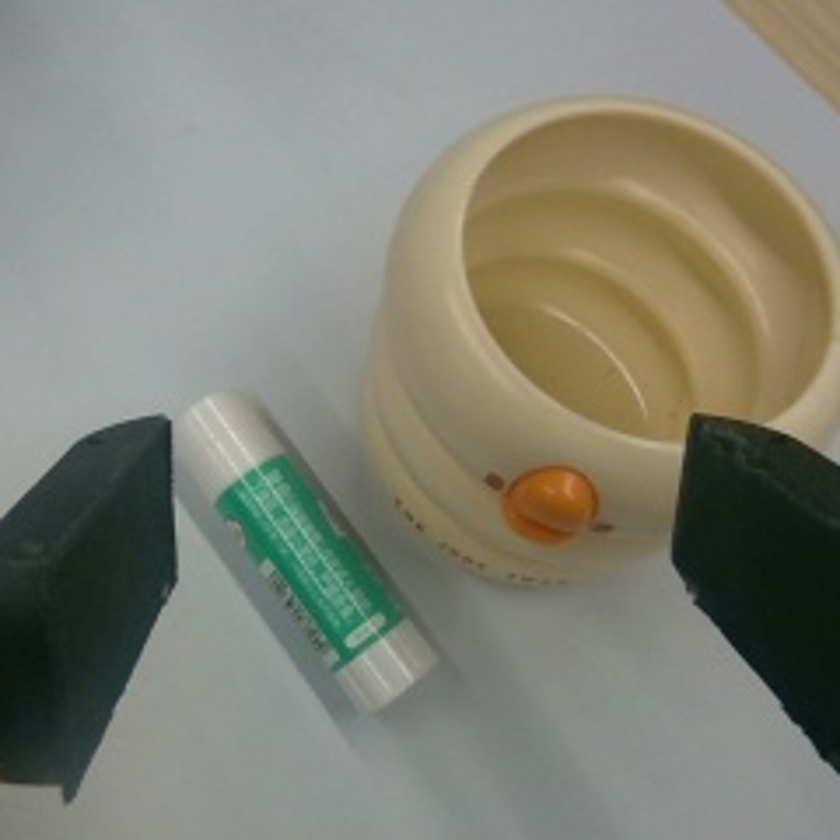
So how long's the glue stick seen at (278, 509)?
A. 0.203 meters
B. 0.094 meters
B

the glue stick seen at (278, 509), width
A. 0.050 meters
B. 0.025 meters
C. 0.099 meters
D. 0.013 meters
B

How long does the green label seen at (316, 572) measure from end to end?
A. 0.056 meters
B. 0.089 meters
A

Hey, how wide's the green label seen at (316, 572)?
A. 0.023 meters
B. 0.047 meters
A

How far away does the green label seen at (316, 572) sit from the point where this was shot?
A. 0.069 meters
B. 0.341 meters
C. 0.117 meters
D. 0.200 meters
D

